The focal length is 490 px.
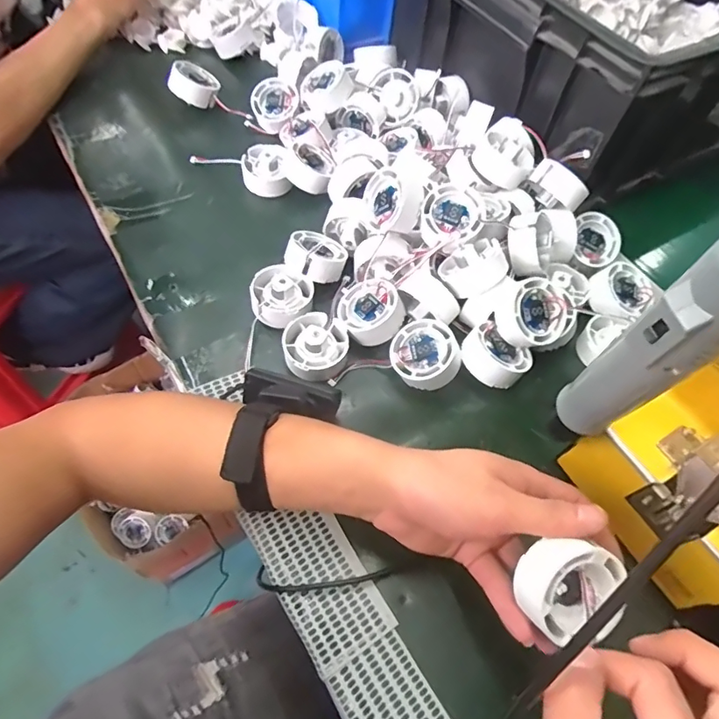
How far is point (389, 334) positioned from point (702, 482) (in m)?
0.236

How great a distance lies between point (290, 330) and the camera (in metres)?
0.412

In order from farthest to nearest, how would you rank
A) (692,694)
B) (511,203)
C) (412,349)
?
1. (511,203)
2. (412,349)
3. (692,694)

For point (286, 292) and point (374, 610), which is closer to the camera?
point (374, 610)

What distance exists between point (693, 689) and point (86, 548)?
3.672 feet

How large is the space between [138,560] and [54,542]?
33.8 cm

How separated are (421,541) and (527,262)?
260mm

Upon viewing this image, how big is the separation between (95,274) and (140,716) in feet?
2.172

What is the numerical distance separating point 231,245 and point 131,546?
2.048 ft

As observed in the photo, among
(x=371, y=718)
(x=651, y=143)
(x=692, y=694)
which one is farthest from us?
(x=651, y=143)

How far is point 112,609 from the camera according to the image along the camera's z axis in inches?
39.89

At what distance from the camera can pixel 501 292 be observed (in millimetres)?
406

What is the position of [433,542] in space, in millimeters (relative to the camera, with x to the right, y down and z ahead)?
(46, 113, 303)

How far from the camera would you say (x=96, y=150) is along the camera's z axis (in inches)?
21.34

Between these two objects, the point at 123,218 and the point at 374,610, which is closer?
the point at 374,610

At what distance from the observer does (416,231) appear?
43.8 cm

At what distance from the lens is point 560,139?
1.629 feet

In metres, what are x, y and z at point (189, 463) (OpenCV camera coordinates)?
(-0.114, 0.070, 0.326)

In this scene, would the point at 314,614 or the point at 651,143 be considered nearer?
the point at 314,614

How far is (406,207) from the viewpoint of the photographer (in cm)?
40.5

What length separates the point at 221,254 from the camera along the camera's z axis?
18.76 inches

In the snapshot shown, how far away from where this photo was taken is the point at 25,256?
757mm

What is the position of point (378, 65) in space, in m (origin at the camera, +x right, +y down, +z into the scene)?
(0.024, -0.362, 0.606)
